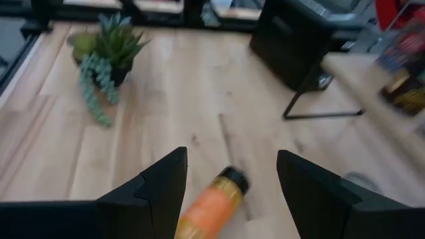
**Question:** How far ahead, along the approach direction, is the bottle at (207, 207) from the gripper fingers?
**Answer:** 0.099 metres

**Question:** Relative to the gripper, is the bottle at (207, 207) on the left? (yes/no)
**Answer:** Yes

